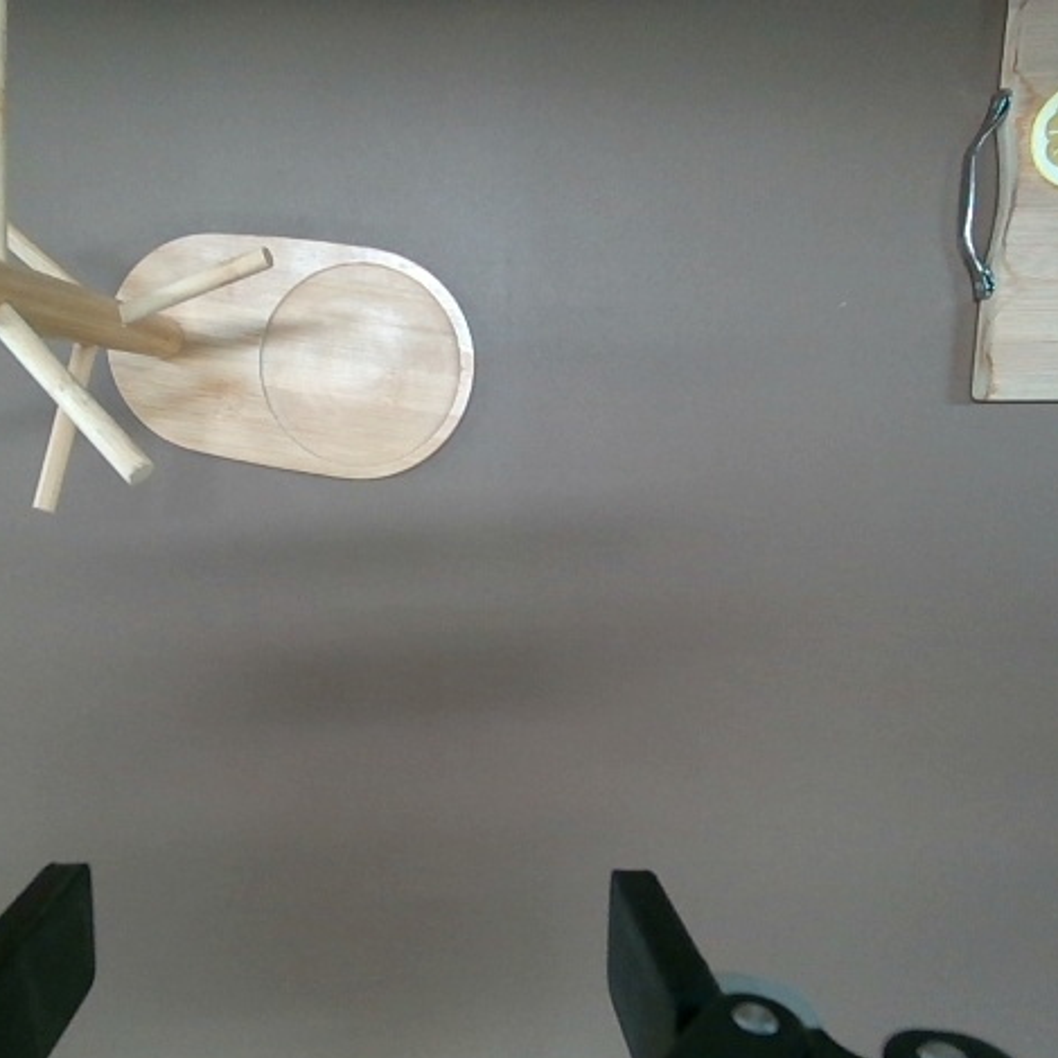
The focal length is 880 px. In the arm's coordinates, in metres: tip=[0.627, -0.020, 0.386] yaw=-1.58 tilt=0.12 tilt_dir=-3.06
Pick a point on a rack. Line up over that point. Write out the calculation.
Rack: at (23, 294)
Spot straight below the gripper: (387, 520)
Gap right in the picture ≈ -0.118 m
Gap up in the picture ≈ 0.122 m
Picture right, in the arm's axes = (cos(yaw), sin(yaw)) = (cos(-1.58), sin(-1.58)) = (-0.009, -1.000)
Picture up, in the arm's axes = (-sin(yaw), cos(yaw)) = (1.000, -0.009)
Move = gap right · picture right + gap up · picture up = -0.118 · (-0.009, -1.000) + 0.122 · (1.000, -0.009) = (0.123, 0.117) m
Goal = tip + move = (0.627, -0.020) + (0.123, 0.117) = (0.750, 0.097) m
Length of the move = √(0.123² + 0.117²) = 0.170 m
Lined up before the move (within 0.02 m)? 0.170 ≥ 0.02, so no
